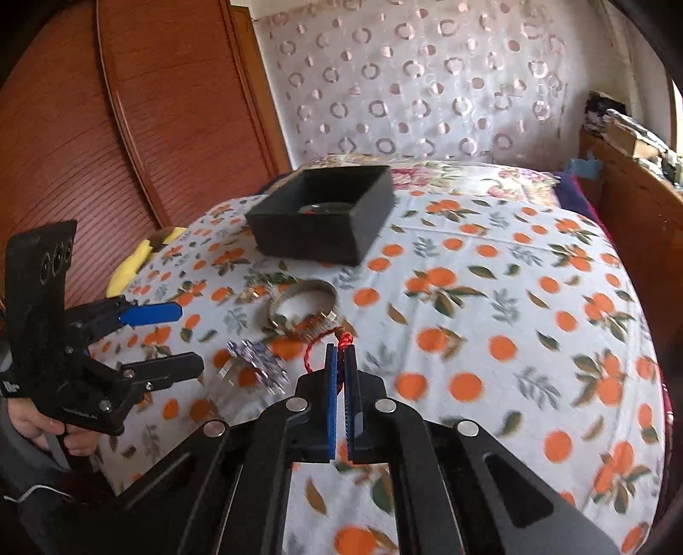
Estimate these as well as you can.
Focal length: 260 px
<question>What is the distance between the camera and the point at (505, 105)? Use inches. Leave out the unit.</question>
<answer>48.6</answer>
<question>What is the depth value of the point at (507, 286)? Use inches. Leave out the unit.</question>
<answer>7.4</answer>
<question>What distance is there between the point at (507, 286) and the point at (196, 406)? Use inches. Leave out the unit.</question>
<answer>10.5</answer>
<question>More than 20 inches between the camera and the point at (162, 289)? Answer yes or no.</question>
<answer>no</answer>
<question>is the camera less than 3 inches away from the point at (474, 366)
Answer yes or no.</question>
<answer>no</answer>
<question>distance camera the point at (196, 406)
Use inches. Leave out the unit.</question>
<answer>6.5</answer>
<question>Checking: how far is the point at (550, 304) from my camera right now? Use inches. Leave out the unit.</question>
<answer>6.4</answer>
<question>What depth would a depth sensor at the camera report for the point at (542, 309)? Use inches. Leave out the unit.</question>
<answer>6.4</answer>
